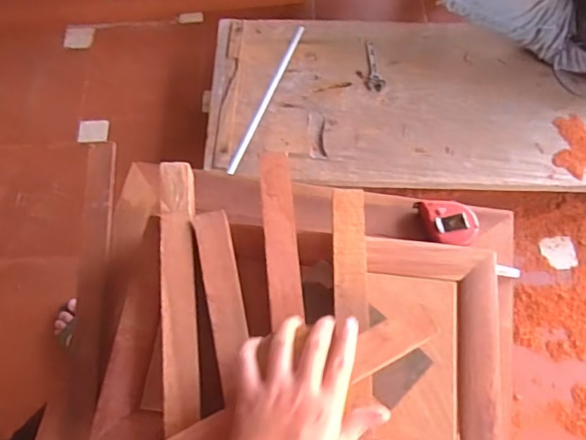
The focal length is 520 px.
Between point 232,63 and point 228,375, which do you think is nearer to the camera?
point 228,375

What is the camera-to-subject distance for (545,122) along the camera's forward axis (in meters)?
1.119

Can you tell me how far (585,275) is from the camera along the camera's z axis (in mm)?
1097

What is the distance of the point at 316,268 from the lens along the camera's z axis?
1.779ft

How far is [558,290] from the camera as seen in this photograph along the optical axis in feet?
3.544

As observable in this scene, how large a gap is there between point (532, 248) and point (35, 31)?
4.748 feet

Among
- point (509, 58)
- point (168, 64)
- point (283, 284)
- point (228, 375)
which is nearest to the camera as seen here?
point (228, 375)

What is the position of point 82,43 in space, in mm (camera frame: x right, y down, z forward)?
(-592, -496, 1464)

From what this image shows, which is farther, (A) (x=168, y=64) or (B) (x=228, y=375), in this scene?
(A) (x=168, y=64)

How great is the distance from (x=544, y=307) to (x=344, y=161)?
1.656ft

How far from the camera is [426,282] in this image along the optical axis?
532mm

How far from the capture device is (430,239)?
0.595m

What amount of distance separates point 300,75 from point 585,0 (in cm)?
59.9

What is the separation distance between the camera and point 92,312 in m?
0.595

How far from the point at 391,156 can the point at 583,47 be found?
455 mm

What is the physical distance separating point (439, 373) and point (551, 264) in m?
0.743

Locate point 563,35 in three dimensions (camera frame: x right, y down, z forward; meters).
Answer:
(0.565, -0.385, 1.087)

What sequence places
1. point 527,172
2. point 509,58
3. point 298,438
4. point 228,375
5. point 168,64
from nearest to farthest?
1. point 298,438
2. point 228,375
3. point 527,172
4. point 509,58
5. point 168,64

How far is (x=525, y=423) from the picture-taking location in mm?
986

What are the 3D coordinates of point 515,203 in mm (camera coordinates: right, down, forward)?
(503, -38, 1178)

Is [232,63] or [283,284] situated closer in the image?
[283,284]

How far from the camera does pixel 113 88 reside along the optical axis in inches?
53.98

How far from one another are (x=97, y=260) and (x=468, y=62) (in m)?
0.955
